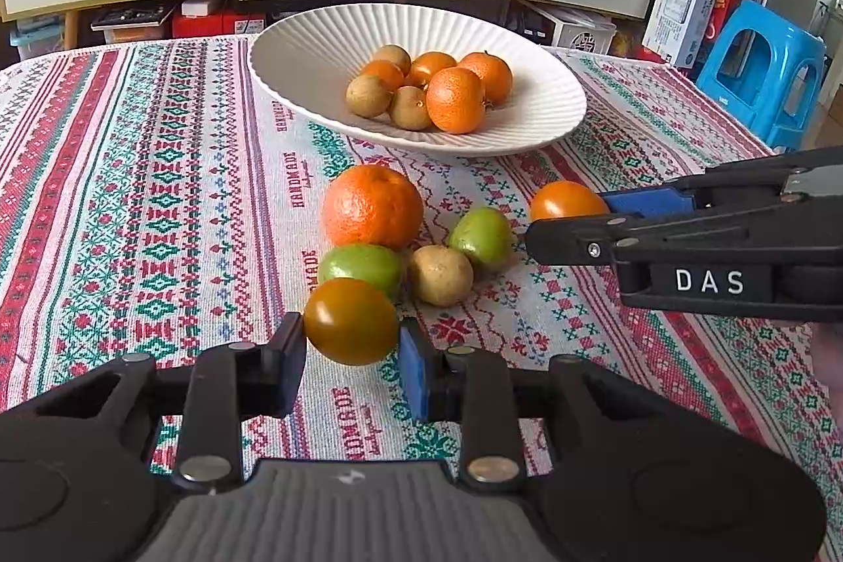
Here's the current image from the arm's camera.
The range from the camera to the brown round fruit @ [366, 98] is twenty-seven centimetres.
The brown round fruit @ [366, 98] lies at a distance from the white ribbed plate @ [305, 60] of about seven centimetres.
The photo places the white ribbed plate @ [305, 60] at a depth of thirty-one centimetres.
